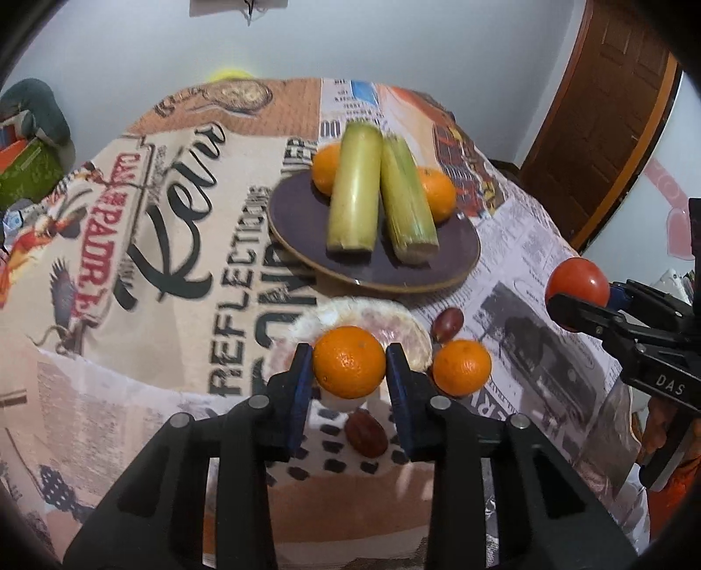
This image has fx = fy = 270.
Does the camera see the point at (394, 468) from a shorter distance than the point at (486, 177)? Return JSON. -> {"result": true}
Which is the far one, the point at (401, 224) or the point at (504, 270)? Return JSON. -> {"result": "point at (504, 270)"}
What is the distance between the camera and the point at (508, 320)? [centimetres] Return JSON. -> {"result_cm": 20.3}
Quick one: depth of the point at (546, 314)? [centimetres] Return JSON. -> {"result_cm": 21.4}
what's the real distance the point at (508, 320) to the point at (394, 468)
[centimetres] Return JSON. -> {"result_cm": 15.5}
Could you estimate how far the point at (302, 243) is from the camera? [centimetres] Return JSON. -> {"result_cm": 19.1}
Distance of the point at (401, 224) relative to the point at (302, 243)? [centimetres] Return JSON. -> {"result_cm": 7.3}
